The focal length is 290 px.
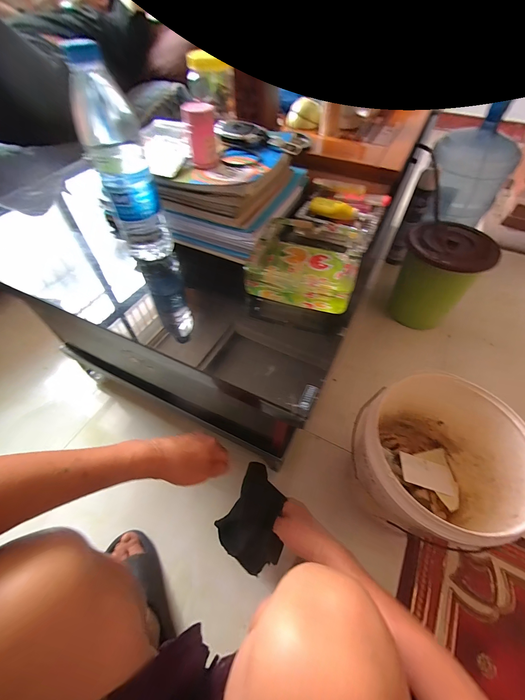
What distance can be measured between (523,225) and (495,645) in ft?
4.440

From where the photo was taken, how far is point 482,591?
0.553 m

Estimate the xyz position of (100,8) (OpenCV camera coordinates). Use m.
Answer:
(-0.597, -1.260, 1.069)

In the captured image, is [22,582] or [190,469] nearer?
[22,582]

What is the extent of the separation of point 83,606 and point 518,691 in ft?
2.328

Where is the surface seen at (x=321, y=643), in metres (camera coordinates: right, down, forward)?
(0.039, 0.195, 0.193)

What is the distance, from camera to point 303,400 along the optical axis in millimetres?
307

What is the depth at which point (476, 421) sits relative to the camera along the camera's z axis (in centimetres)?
57.2

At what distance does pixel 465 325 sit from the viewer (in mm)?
892

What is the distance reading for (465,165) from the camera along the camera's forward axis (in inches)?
36.06

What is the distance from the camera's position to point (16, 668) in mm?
189

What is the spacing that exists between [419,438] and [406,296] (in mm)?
444

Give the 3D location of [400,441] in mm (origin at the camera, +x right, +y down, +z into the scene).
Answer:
(337, 223, 706)

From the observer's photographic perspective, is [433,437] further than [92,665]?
Yes

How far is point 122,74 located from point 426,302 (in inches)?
53.74

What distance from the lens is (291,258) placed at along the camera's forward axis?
1.432 ft

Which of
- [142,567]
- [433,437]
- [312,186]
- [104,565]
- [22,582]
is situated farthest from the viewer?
[433,437]

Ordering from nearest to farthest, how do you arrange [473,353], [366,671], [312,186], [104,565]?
[366,671] < [104,565] < [312,186] < [473,353]

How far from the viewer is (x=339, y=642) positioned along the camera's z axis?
0.629 feet

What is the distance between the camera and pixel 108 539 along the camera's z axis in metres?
0.650

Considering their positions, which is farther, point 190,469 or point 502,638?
point 502,638

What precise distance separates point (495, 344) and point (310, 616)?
97.0 cm

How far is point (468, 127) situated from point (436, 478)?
3.239 feet
